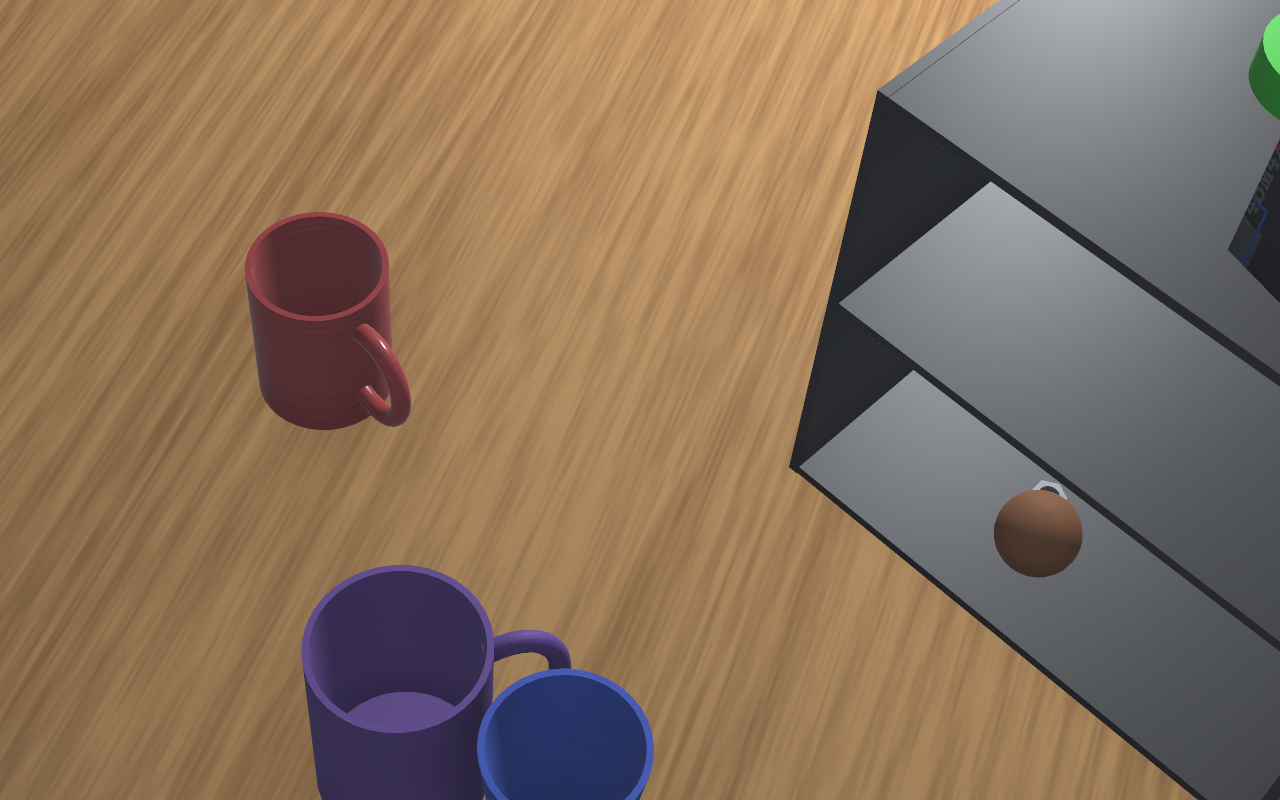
Question: Taking depth into account, what's the distance between the mug at (326,350) and the spot at pixel (169,651)?
(A) 23.6in
(B) 12.2in
(C) 3.3in
(D) 6.3in
Answer: D

Question: Find the distance between the mug at (326,350) and the camera.
(A) 38.4in
(B) 23.9in
Answer: A

Question: What depth does the camera see the ball at (1038,533) at?
(A) 19.0in
(B) 38.1in
(C) 26.9in
Answer: B

Question: Can you tell how far the spot at pixel (649,492) is from the camera?
(A) 88.2in
(B) 193.7in
(C) 18.3in
(D) 40.1in
Answer: D

